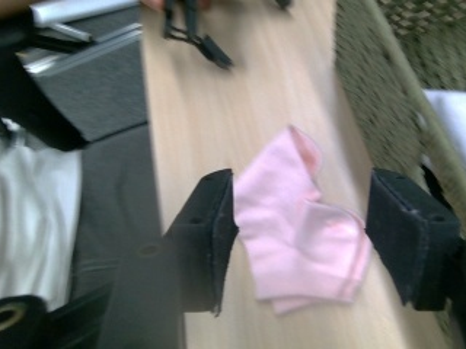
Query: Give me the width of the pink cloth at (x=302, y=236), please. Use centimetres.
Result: 8.7 cm
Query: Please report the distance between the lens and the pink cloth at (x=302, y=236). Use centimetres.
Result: 25.9 cm
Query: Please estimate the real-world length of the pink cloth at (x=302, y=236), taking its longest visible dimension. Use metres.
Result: 0.144 m
